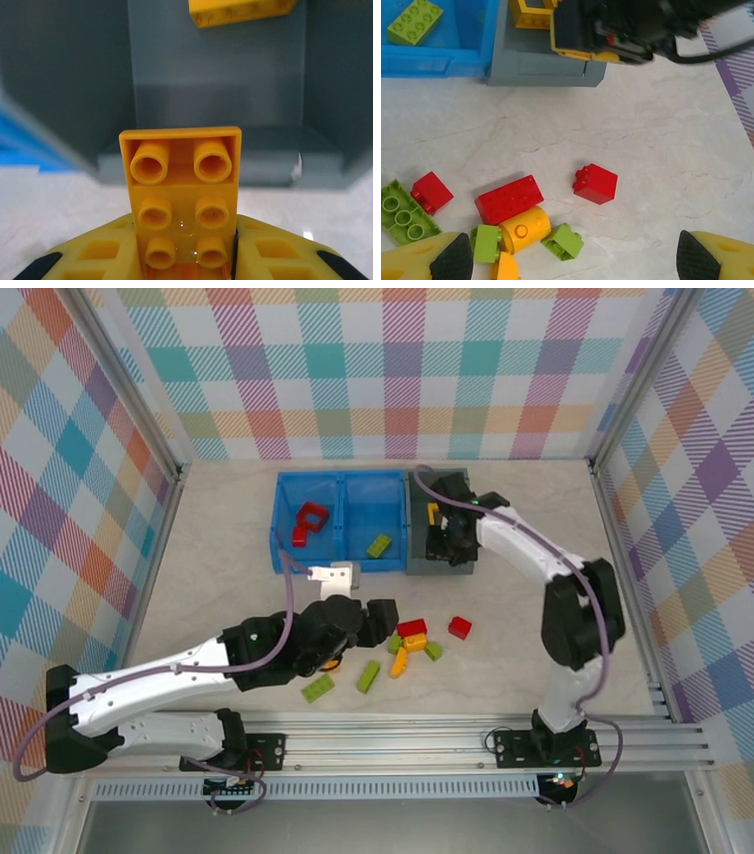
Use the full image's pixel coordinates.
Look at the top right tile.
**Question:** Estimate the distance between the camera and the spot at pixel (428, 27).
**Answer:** 35.8 cm

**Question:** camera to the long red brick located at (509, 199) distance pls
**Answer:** 32.9 cm

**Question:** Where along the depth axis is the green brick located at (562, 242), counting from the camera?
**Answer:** 32.5 cm

